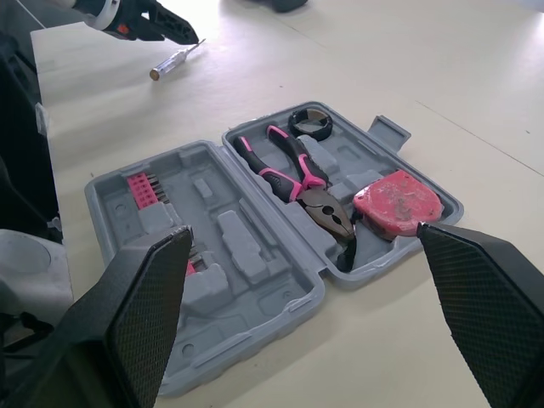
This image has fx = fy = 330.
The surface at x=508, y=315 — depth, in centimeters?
Approx. 6.5 cm.
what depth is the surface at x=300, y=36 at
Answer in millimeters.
Approx. 564 mm.
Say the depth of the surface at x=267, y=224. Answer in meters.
Approx. 0.253 m.
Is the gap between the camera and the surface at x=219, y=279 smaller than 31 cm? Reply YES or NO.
YES.
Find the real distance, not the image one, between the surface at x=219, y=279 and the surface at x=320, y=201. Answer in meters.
Approx. 0.101 m.
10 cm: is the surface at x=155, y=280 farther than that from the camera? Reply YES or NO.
NO.
